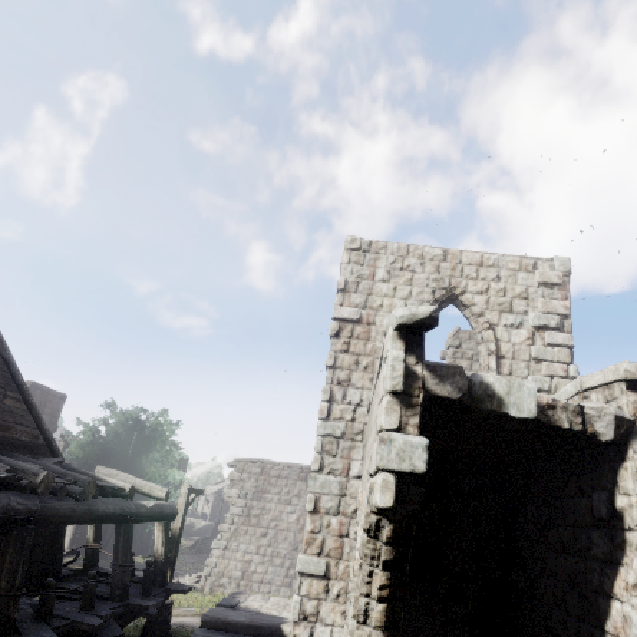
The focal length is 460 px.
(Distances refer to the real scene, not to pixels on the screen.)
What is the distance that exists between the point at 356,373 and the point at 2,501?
23.6ft

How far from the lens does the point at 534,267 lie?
11.9 metres

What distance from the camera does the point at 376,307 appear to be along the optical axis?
11744mm

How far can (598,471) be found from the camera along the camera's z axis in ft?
20.4

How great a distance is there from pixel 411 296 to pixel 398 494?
7681 mm

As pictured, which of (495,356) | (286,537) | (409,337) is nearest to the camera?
(409,337)

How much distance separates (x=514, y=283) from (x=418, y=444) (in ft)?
28.2

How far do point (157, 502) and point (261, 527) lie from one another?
1111cm

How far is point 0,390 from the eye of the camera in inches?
424

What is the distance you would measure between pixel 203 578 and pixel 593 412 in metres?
22.2

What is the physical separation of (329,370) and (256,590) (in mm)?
16476

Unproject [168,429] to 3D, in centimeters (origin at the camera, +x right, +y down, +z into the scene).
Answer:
(-1018, 776, 3197)

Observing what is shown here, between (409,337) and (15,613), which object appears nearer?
(409,337)

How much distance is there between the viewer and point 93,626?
926cm

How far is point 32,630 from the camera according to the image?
813 centimetres

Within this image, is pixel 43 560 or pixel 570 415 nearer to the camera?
pixel 570 415

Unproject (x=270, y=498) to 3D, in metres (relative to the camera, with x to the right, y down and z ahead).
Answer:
(-2.39, 9.41, 23.63)

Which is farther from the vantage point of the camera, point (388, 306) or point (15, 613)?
point (388, 306)

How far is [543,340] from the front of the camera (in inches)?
439

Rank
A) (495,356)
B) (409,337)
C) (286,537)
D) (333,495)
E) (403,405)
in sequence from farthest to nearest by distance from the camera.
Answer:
1. (286,537)
2. (495,356)
3. (333,495)
4. (409,337)
5. (403,405)

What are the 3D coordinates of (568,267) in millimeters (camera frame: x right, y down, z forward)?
(6675, -1323, 11869)

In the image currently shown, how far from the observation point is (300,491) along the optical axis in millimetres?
23634

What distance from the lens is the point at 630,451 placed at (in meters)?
5.58
